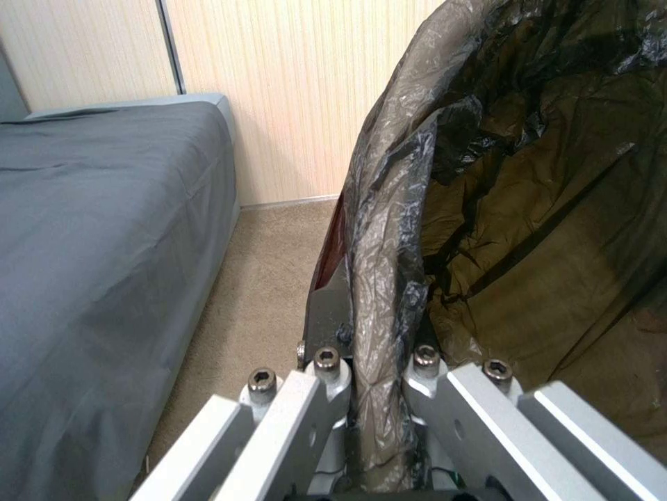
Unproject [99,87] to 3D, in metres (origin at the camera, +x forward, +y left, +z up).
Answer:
(0.988, 0.685, 0.368)

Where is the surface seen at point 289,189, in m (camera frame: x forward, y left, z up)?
(1.139, 0.144, 0.163)

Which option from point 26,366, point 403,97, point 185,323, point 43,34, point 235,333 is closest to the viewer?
point 403,97

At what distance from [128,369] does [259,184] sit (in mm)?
765

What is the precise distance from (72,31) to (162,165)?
61.0 centimetres

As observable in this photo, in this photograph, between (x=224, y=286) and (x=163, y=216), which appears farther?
(x=224, y=286)

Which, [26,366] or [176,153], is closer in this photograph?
[26,366]

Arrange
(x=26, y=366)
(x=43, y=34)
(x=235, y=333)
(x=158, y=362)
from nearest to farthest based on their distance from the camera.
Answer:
(x=26, y=366), (x=158, y=362), (x=235, y=333), (x=43, y=34)

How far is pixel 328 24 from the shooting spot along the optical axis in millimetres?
916

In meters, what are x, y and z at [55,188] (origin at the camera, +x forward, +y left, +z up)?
(0.557, 0.458, 0.083)

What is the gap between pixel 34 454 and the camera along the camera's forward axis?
315 millimetres

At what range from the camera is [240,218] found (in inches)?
43.95

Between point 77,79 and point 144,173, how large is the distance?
639 mm

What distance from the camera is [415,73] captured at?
112mm

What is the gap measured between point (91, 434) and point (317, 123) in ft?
2.760

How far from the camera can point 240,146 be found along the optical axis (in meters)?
1.073

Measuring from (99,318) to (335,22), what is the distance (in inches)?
31.16

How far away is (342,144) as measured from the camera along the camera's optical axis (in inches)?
42.13

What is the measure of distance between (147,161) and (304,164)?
55.5cm

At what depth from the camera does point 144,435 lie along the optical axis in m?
0.427

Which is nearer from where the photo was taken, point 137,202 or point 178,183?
point 137,202

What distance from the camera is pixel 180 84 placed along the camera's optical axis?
98.7 centimetres

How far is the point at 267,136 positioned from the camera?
105.7 centimetres
